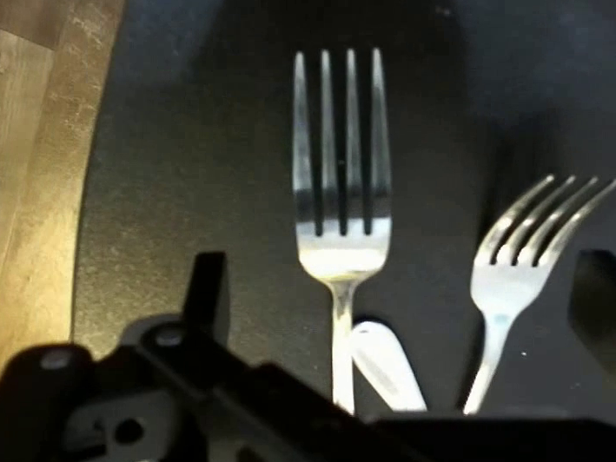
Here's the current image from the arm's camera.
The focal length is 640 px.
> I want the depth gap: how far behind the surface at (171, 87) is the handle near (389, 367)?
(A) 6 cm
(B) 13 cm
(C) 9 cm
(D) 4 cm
(A)
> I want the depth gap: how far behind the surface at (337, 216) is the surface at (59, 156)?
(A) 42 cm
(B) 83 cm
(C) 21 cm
(B)
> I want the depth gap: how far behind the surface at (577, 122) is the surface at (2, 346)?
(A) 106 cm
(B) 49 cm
(A)
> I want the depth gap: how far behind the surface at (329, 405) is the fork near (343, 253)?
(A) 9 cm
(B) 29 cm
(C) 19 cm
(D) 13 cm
(A)
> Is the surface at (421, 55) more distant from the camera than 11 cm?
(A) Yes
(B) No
(A)
